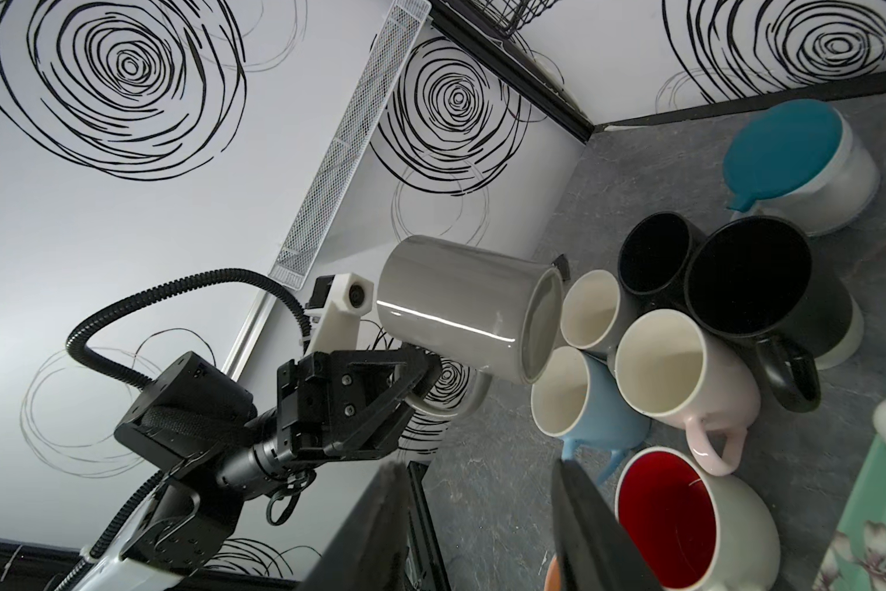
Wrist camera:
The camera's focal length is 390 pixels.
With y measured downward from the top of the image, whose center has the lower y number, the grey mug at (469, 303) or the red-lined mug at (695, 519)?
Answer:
the grey mug
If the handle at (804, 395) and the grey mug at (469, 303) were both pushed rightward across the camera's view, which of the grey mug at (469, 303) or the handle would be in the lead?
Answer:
the handle
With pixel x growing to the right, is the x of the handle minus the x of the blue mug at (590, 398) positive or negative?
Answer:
positive
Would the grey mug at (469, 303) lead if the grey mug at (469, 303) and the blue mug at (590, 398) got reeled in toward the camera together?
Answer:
yes
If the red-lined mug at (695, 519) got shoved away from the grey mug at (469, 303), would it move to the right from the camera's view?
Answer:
yes
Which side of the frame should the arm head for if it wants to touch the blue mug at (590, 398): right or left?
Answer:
right
